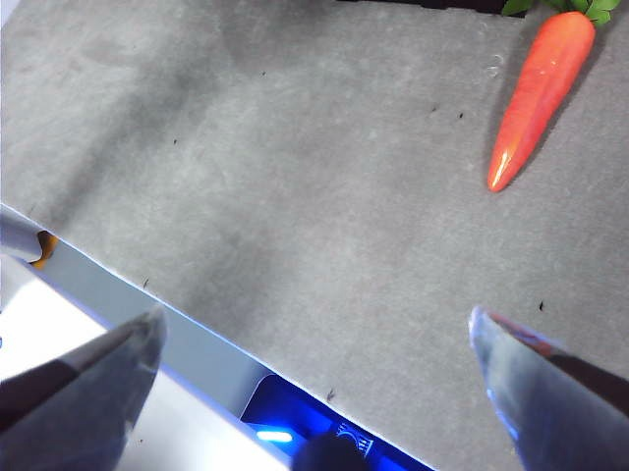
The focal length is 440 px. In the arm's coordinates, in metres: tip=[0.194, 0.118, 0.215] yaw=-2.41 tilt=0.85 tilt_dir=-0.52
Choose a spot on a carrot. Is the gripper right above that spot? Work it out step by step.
Carrot: at (562, 44)
Spot straight below the gripper: (418, 385)
Error right in the picture ≈ 0.127 m
Error up in the picture ≈ 0.222 m
Picture right, in the arm's axes = (cos(yaw), sin(yaw)) = (cos(-2.41), sin(-2.41)) = (-0.744, -0.668)
Picture up, in the arm's axes = (-sin(yaw), cos(yaw)) = (0.668, -0.744)
Move = error right × picture right + error up × picture up = 0.127 × (-0.744, -0.668) + 0.222 × (0.668, -0.744) = (0.054, -0.250) m
New position = tip + move = (0.194, 0.118) + (0.054, -0.250) = (0.248, -0.132) m
Distance to move = √(0.054² + (-0.250)²) = 0.256 m
Lined up (within 0.02 m)? 0.256 ≥ 0.02, so no
